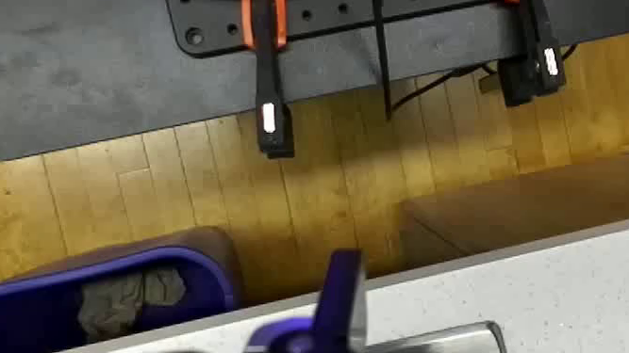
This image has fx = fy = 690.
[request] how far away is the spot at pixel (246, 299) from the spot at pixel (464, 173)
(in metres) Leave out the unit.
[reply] 0.48
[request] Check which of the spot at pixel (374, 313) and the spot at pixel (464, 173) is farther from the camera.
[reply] spot at pixel (464, 173)
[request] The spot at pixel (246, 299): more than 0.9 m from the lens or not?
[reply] yes
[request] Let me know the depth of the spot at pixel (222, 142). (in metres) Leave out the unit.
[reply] 1.29
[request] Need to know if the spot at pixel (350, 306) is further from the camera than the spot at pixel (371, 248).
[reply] no
